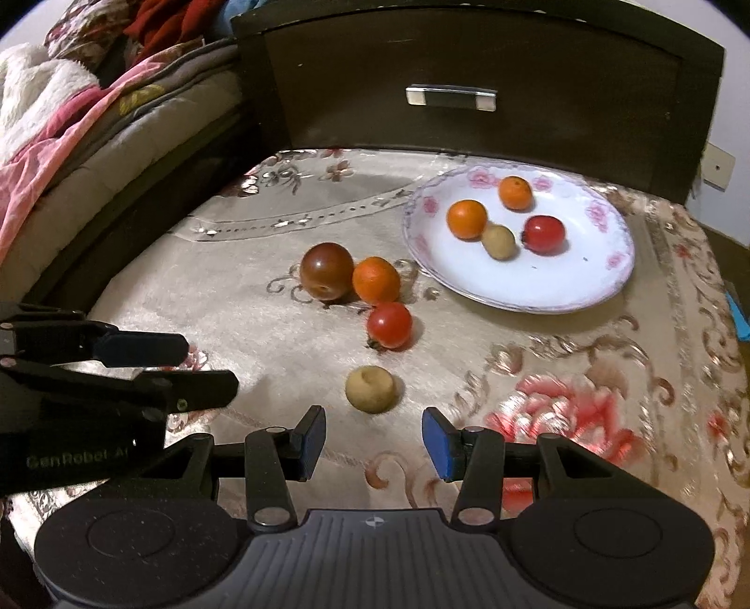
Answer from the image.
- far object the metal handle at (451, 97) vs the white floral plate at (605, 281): the metal handle
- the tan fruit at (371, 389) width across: 0.029 m
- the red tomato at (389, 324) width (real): 0.029 m
